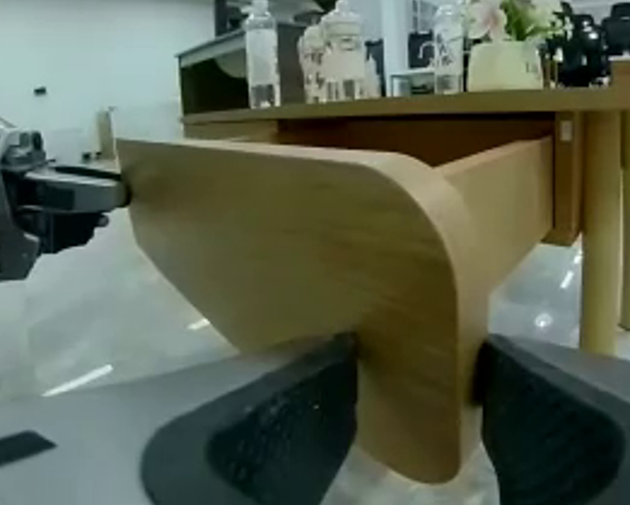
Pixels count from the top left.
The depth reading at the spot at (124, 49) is 504 centimetres.
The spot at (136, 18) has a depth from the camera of 492 centimetres.
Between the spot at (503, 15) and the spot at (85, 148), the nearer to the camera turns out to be the spot at (503, 15).
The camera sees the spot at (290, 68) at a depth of 121 centimetres.
